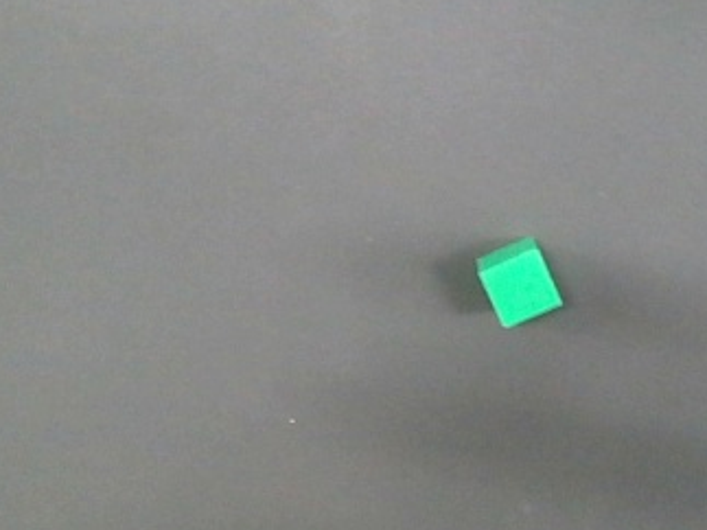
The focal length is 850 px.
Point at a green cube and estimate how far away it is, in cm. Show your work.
Position in the image: (517, 281)
Edges: (502, 247), (533, 317)
Span in the image = √((533 - 502)² + (317 - 247)²) = 77 px
Real span ≈ 4.3 cm
Depth = focal length · real span / span in the image = 850 · 4.3 / 77 = 47.5 cm
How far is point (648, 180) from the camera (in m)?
0.489
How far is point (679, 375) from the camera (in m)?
0.522
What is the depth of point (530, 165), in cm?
48.7
